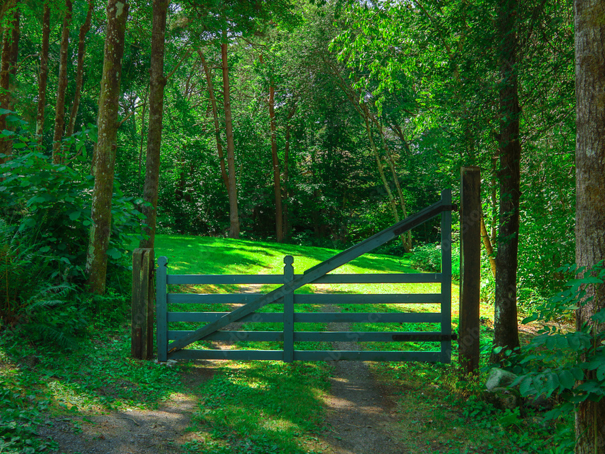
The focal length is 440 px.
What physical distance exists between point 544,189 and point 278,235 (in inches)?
743

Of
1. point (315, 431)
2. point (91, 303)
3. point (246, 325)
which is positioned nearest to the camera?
point (315, 431)

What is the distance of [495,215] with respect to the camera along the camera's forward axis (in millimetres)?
7100

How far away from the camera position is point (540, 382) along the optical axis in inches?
113

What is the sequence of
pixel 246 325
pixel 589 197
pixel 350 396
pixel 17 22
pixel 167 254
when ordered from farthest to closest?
pixel 167 254, pixel 17 22, pixel 246 325, pixel 350 396, pixel 589 197

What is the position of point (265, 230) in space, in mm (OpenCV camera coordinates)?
(-2316, 211, 27624)

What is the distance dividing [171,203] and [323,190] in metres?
8.91

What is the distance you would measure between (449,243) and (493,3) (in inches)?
121

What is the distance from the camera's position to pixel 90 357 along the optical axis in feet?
16.7

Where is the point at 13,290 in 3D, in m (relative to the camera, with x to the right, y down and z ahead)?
(-3.32, 0.73, 5.00)

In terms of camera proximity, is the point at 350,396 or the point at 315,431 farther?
the point at 350,396

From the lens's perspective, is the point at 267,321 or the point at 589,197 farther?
the point at 267,321

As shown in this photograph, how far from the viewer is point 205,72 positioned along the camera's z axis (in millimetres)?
21250

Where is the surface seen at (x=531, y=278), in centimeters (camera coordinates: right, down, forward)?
(436, 97, 851)

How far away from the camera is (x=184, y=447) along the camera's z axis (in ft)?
11.9

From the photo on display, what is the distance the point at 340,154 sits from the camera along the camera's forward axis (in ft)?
86.7

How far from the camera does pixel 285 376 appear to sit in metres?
5.26

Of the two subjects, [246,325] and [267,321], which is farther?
[246,325]

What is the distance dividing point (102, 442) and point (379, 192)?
936 inches

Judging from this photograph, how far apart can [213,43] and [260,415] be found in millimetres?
8001

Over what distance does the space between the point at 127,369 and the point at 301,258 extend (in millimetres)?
11144

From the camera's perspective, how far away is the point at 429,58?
8294 millimetres

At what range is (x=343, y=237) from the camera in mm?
27523
